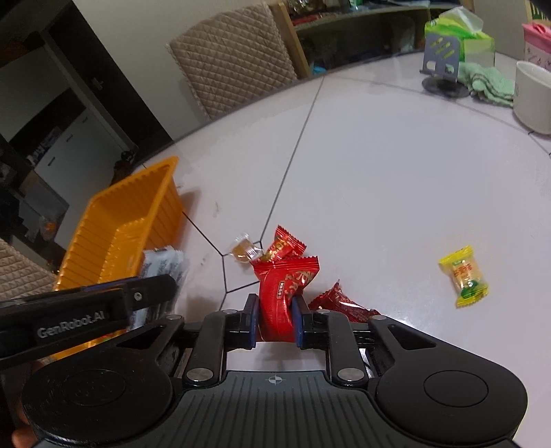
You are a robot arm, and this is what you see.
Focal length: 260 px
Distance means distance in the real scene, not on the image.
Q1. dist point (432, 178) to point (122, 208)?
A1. 443 mm

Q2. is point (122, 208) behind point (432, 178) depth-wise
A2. yes

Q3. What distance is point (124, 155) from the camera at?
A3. 2537 mm

